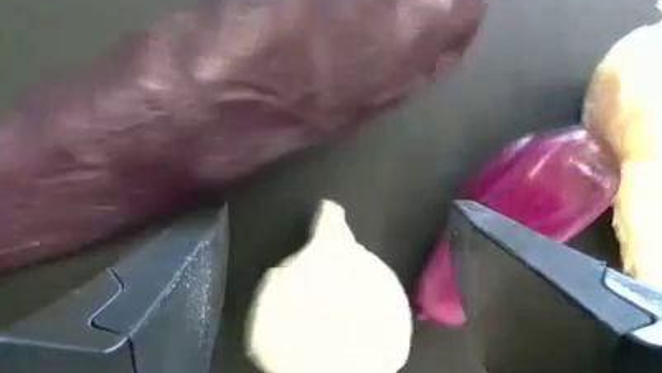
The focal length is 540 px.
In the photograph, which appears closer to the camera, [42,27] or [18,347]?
[18,347]

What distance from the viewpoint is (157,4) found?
12.3 cm

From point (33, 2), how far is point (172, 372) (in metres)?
0.091

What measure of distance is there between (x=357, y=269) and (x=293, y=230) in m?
0.018

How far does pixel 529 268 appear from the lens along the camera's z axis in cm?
7.9

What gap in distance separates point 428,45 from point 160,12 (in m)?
0.062

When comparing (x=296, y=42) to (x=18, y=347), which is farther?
(x=296, y=42)

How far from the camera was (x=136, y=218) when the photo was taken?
110mm

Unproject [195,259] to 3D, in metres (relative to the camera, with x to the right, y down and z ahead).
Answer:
(-0.020, 0.011, 0.081)

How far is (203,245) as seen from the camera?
0.085 m

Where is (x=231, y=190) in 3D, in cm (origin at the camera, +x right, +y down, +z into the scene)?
(-2.3, 0.1, 12.5)

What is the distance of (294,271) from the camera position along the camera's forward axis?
0.381 ft

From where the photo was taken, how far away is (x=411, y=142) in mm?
136

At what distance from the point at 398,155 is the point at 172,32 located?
0.062 metres

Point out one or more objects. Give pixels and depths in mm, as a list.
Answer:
- small whitish garlic bulb [329,316]: 116 mm

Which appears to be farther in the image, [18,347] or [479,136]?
[479,136]

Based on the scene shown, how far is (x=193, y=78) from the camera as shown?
0.099 meters

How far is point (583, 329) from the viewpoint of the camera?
68 millimetres
